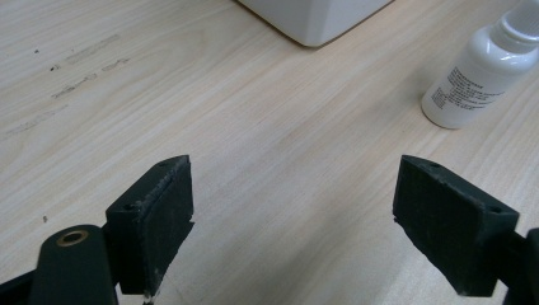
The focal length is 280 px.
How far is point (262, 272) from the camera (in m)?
0.13
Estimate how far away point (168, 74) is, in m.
0.19
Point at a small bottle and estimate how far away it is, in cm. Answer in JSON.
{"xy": [498, 56], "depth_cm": 12.6}
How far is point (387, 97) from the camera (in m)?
0.18
